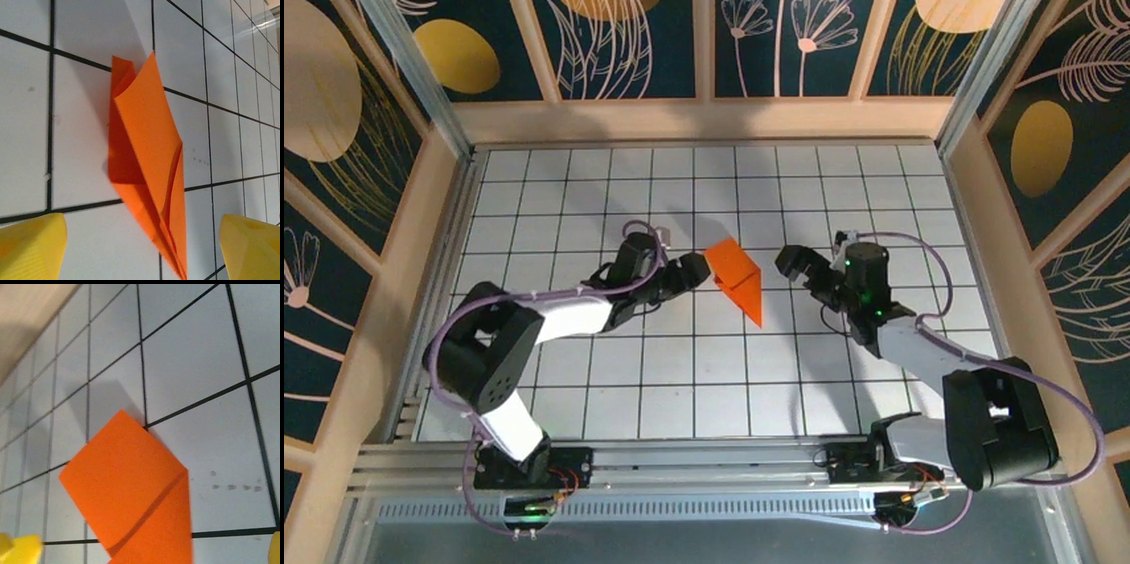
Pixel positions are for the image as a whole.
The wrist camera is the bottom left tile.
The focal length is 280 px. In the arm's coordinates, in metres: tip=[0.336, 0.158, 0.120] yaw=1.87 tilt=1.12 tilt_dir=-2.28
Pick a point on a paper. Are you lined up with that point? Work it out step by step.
Paper: at (133, 501)
Spot straight below the gripper: (270, 552)
Error right in the image: about -0.099 m
Error up in the image: about 0.045 m
Image right, in the arm's axes = (cos(yaw), sin(yaw)) = (cos(1.87), sin(1.87)) = (-0.295, 0.956)
Image up, in the arm's axes = (-sin(yaw), cos(yaw)) = (-0.956, -0.295)
Move = error right * image right + error up * image up = -0.099 * (-0.295, 0.956) + 0.045 * (-0.956, -0.295) = (-0.014, -0.108) m
Goal = tip + move = (0.336, 0.158) + (-0.014, -0.108) = (0.322, 0.050) m
Distance to move = sqrt((-0.014)^2 + (-0.108)^2) = 0.109 m
Lined up (within 0.02 m)? 0.109 >= 0.02, so no
